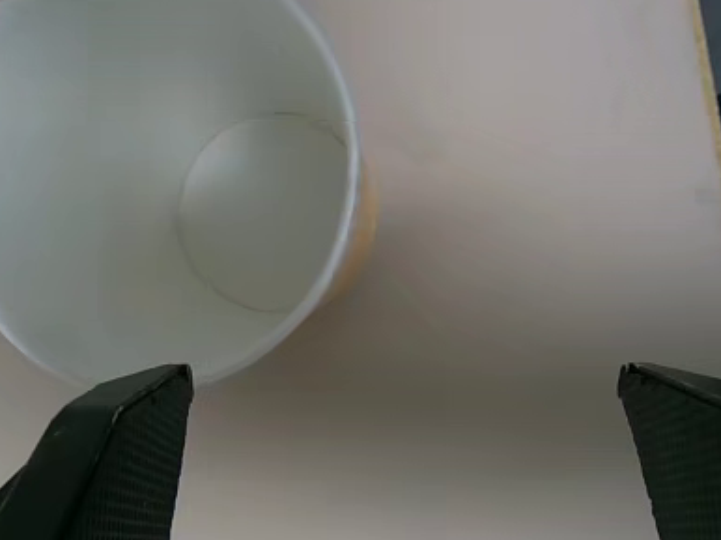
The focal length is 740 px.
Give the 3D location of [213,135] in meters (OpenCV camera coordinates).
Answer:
(-0.039, -0.036, 0.199)

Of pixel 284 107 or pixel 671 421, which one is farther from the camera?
pixel 284 107

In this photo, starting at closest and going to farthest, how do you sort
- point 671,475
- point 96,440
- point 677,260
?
point 96,440 < point 671,475 < point 677,260

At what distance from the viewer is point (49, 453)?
6.9cm

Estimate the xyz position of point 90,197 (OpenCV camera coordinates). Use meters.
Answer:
(-0.060, -0.016, 0.164)

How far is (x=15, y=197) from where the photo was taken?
14.1 centimetres

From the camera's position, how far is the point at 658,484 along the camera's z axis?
0.308ft

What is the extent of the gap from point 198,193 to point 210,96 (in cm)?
2.8

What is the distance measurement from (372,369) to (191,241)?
0.06 m

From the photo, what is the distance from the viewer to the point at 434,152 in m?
0.20

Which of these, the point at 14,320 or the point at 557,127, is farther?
the point at 557,127

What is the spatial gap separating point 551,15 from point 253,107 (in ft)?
0.26

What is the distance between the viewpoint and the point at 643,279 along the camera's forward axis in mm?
192

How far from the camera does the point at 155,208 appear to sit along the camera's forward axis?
191 mm

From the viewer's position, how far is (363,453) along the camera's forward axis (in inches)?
7.81

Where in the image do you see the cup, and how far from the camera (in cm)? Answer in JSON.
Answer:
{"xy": [148, 163], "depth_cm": 18.6}

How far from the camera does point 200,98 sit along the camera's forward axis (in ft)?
0.61

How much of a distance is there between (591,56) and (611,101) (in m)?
0.01
